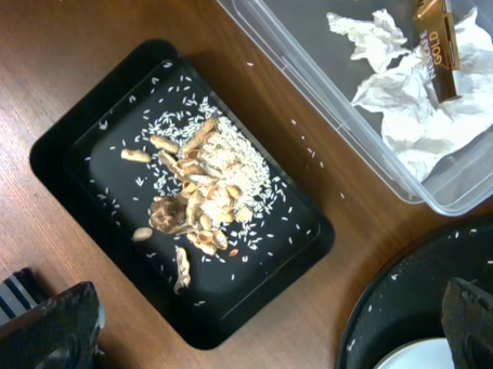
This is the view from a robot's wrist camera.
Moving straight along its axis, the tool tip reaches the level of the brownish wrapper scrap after 29.7 centimeters.
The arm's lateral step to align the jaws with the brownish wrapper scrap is 15.2 centimeters to the right.
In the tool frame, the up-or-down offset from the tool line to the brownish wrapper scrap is 6.3 centimeters up.
